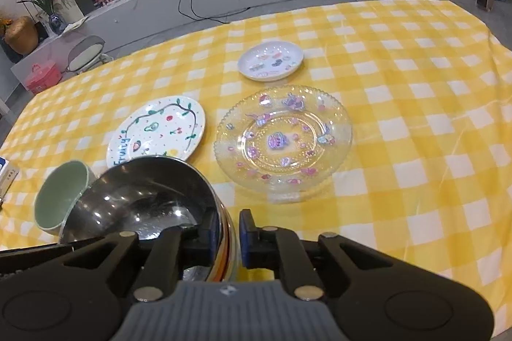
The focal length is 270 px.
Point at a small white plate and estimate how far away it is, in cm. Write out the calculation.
Location: (270, 59)
Opposite edges: (237, 67), (304, 54)
Apparent size = √((304 - 237)² + (67 - 54)²) = 68 px
Actual size ≈ 9.8 cm
Depth = focal length × actual size / apparent size = 270 × 9.8 / 68 = 38.9 cm
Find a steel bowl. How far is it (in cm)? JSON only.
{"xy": [146, 200], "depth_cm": 19.5}
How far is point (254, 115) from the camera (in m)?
0.32
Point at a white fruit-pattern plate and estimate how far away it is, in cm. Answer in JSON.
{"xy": [157, 131], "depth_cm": 35.4}
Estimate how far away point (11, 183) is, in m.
0.41
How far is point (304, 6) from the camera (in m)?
1.35
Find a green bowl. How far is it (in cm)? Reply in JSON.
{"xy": [60, 198], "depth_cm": 29.9}
